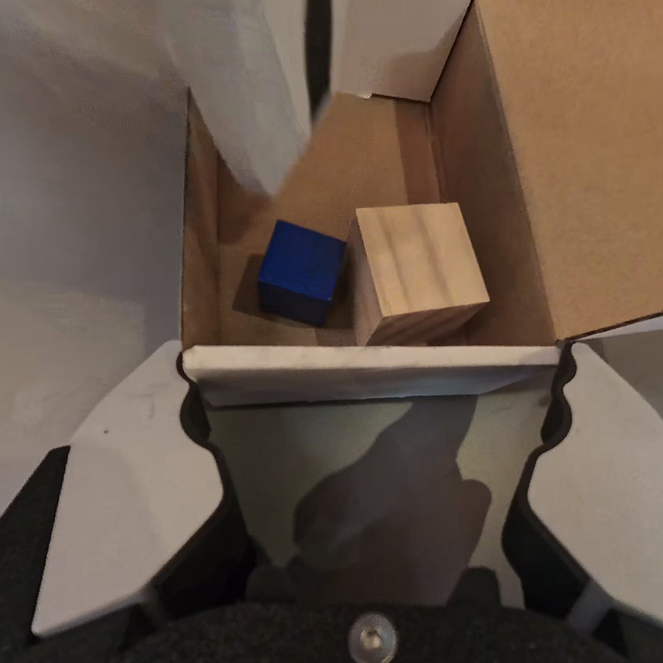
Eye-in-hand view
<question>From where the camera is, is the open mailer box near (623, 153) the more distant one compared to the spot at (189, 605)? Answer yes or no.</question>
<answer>Yes.</answer>
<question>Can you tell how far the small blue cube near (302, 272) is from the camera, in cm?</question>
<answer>14.1 cm.</answer>
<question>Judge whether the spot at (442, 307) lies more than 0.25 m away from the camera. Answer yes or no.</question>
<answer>No.</answer>
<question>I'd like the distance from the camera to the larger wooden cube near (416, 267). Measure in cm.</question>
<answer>13.3 cm.</answer>
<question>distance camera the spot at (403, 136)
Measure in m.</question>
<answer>0.201 m.</answer>
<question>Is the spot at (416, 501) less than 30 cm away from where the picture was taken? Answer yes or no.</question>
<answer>Yes.</answer>
